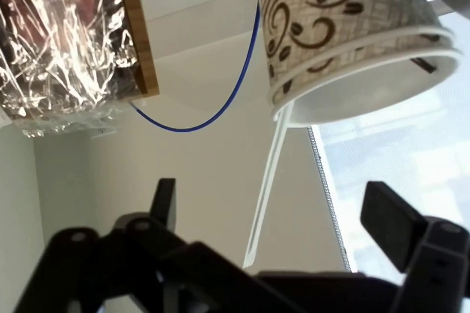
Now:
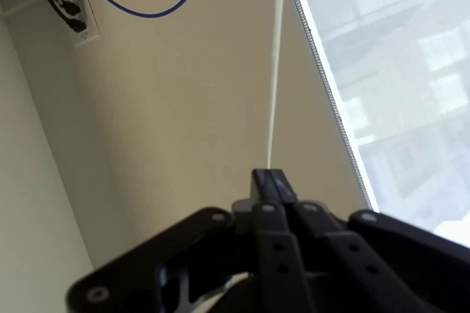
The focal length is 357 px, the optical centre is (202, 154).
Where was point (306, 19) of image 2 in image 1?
[312, 127]
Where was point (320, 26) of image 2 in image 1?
[324, 132]
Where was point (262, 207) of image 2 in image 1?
on the gripper
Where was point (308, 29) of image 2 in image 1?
[312, 134]
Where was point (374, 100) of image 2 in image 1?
hidden
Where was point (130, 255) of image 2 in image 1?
on the gripper
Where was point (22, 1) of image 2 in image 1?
hidden
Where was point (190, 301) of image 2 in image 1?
on the gripper
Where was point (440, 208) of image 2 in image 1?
out of view
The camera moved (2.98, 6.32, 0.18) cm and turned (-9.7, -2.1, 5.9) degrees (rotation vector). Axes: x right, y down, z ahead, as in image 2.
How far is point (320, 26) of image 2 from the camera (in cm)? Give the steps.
Same point in image 1: (324, 132)
Lens distortion: small
With the camera's turn undone = (324, 132) rotated by (9.7, 2.1, -5.9) degrees = (336, 56)
Shift in y = 56 - 26 = 30 px
Pixels from centre = 56 - 154 = -98 px
Depth = (focal length × move down - pixels from centre × move ahead) / shift = (357 × 6.32 - (-98) × 0.18) / 30 = (2256.24 - (-17.64)) / 30 = 2273.88 / 30 = 75.8 cm
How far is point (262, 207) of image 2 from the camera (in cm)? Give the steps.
Same point in image 1: it moves with the camera, so can't triangulate
Estimated depth ≈ 12.6 cm
